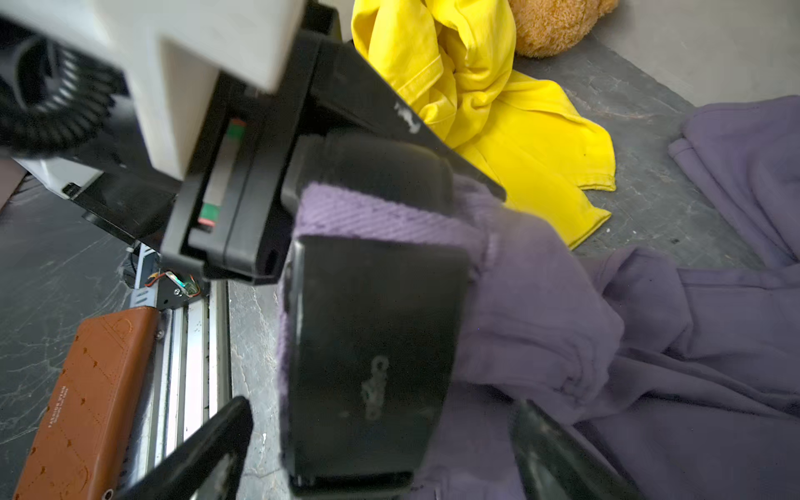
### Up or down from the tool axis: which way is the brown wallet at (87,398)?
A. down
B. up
A. down

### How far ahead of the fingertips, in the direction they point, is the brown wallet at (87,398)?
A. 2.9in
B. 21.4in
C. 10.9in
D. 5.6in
D. 5.6in

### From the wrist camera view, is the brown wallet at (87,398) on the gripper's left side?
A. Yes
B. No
A. Yes

